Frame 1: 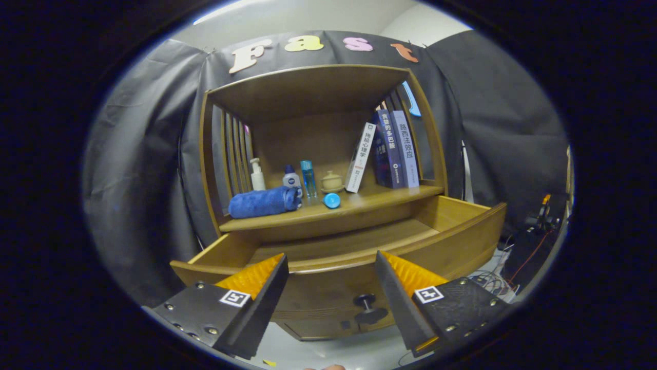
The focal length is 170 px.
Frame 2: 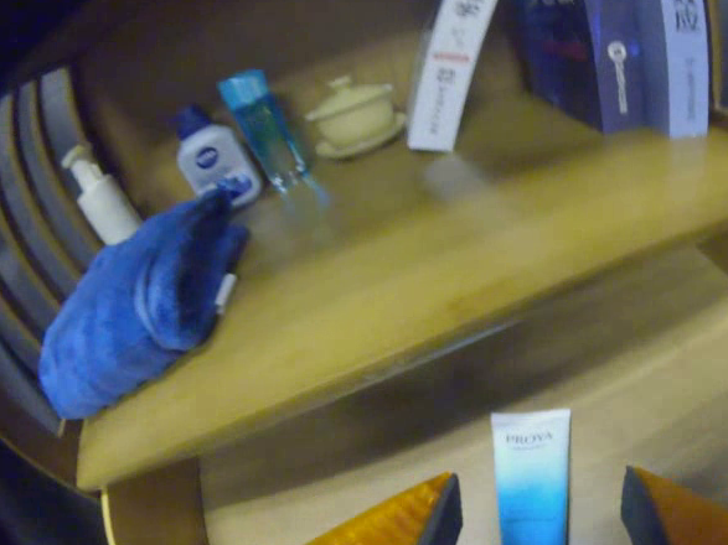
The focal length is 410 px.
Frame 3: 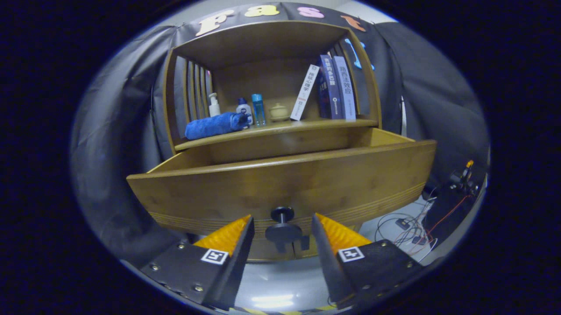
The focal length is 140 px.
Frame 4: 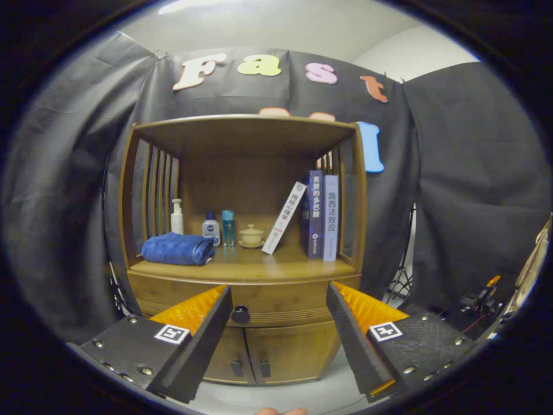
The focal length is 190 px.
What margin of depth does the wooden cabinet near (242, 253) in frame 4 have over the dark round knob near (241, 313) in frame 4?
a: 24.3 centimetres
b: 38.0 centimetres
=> a: 24.3 centimetres
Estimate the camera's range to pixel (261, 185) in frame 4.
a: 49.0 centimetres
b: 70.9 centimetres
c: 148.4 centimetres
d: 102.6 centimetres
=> b: 70.9 centimetres
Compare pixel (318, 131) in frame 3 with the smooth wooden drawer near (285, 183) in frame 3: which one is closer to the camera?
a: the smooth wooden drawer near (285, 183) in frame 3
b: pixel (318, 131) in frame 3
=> a: the smooth wooden drawer near (285, 183) in frame 3
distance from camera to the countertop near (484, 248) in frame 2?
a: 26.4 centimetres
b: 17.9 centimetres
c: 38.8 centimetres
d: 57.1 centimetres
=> b: 17.9 centimetres
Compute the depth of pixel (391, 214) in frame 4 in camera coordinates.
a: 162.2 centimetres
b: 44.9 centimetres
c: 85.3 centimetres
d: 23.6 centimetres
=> c: 85.3 centimetres
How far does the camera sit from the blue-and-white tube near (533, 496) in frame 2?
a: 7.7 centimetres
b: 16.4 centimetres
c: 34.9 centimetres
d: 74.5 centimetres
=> b: 16.4 centimetres
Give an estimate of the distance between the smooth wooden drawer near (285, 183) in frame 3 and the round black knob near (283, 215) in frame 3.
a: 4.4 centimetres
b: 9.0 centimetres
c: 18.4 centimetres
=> a: 4.4 centimetres
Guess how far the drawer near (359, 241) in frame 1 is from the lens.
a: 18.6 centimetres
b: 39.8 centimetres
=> b: 39.8 centimetres
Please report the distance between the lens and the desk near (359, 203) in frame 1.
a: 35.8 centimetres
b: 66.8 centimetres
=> a: 35.8 centimetres
